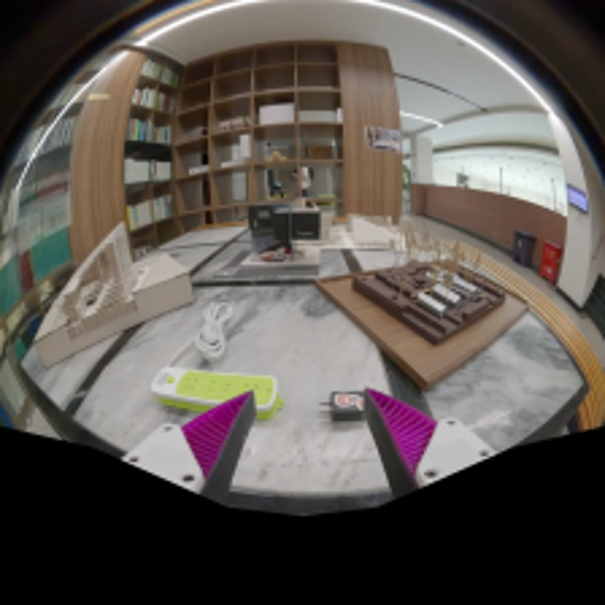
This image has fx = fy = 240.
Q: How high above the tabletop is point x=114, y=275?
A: Approximately 14.4 cm
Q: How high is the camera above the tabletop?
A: Approximately 27.2 cm
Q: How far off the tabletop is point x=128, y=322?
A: Approximately 1.7 cm
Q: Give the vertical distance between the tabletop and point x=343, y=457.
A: Approximately 0.0 cm
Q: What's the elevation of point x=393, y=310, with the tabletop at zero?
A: Approximately 1.7 cm
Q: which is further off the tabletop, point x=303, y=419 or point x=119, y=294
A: Point x=119, y=294
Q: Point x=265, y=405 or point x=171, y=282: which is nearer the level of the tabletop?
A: Point x=265, y=405
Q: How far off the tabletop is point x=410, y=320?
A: Approximately 2.0 cm
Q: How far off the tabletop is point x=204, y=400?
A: Approximately 3.0 cm
